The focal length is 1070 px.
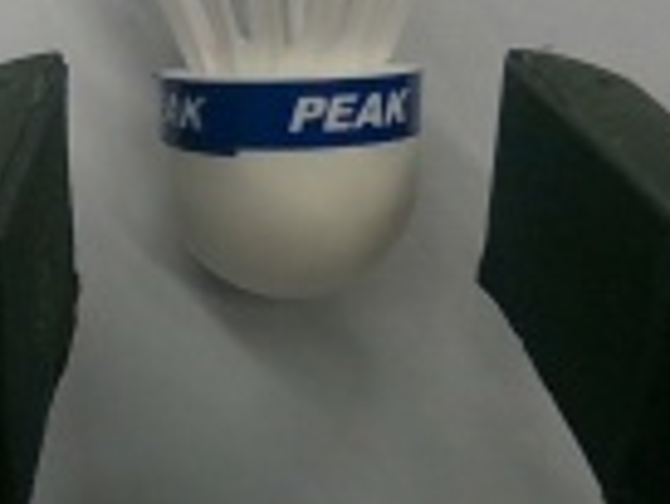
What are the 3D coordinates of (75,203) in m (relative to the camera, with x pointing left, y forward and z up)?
(0.029, 0.117, 0.005)

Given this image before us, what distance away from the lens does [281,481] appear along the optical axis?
0.119 metres

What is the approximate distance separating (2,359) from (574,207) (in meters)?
0.046

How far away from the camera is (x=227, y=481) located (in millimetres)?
118

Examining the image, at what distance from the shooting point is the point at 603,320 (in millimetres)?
83

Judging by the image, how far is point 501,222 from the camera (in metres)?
0.101

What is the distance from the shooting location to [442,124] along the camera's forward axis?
12.3 centimetres

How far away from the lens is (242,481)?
11.8 centimetres

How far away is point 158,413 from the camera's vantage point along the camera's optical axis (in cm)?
11.7

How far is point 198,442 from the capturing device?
0.118m

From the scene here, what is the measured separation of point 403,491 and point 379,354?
15 millimetres

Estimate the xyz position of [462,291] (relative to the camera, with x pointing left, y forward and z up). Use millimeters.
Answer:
(-14, 122, -4)

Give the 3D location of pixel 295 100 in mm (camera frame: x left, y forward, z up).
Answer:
(3, 85, 12)

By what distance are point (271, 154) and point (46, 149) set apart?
0.062ft

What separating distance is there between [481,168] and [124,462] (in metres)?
0.052

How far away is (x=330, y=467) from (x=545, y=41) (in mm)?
54

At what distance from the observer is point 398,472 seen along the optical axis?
121 millimetres
